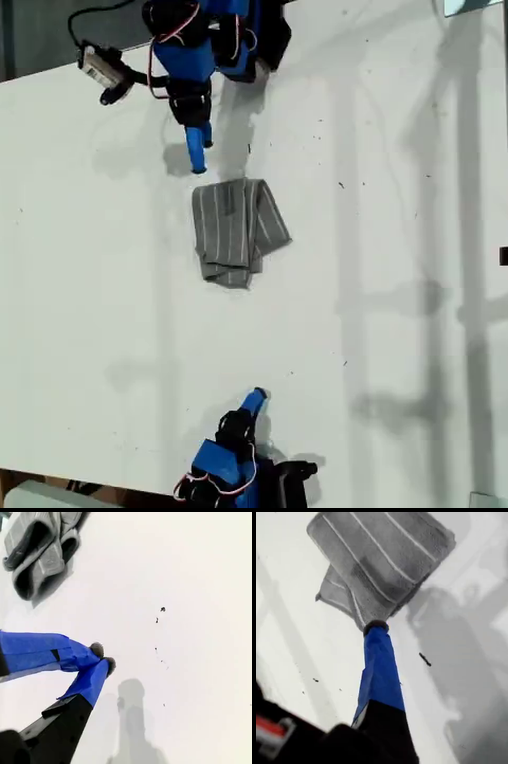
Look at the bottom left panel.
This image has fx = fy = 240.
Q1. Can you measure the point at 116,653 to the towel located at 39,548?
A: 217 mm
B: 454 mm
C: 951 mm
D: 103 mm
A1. A

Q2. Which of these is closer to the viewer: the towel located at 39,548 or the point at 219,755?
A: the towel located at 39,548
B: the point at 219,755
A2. B

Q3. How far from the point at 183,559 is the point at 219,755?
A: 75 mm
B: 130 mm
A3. B

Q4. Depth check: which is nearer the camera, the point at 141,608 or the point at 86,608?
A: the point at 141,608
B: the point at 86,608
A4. A

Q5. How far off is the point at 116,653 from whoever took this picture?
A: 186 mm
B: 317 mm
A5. A

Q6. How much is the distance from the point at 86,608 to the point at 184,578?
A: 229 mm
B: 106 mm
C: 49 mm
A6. B

